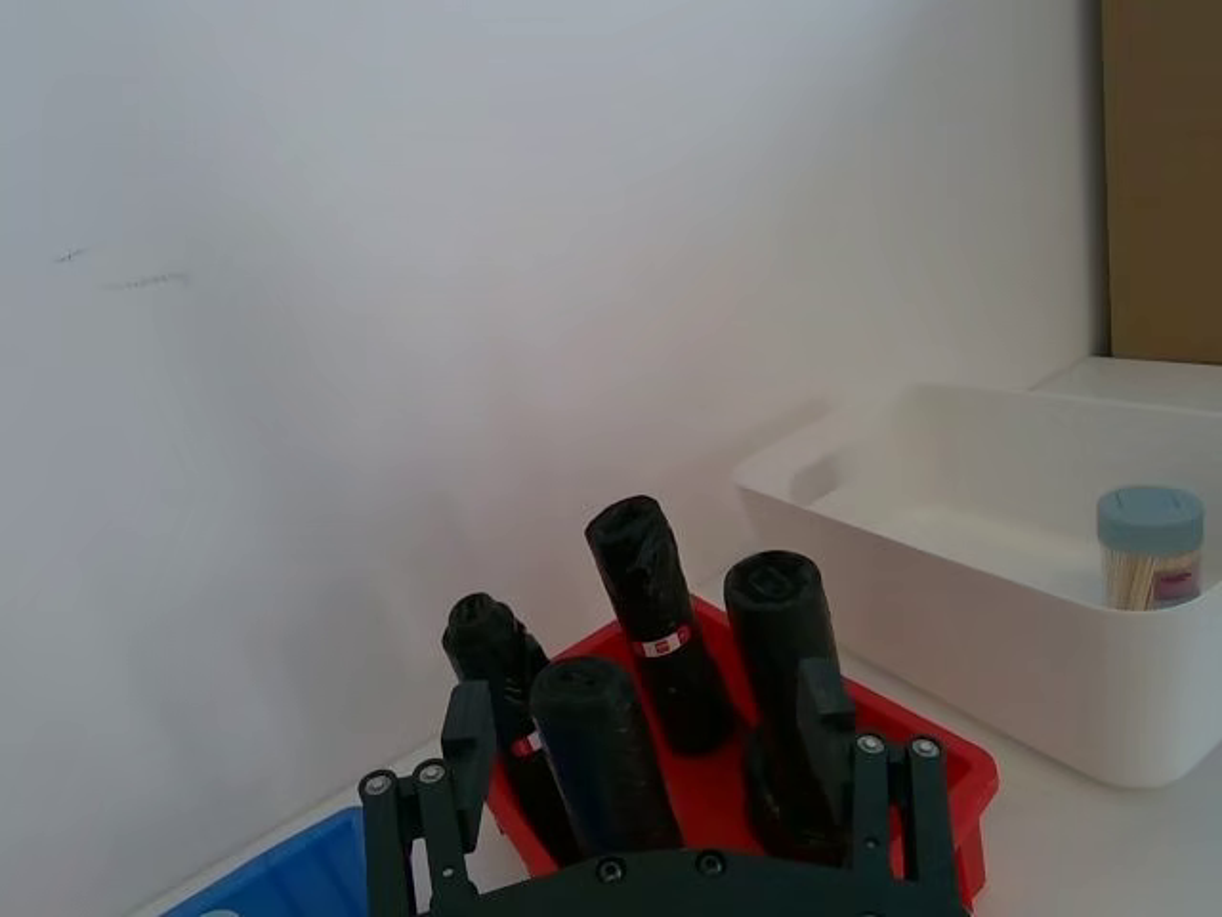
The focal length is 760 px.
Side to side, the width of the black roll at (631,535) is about 3.8 centimetres.
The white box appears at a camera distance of 60.7 centimetres.
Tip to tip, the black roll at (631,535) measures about 15.5 centimetres.
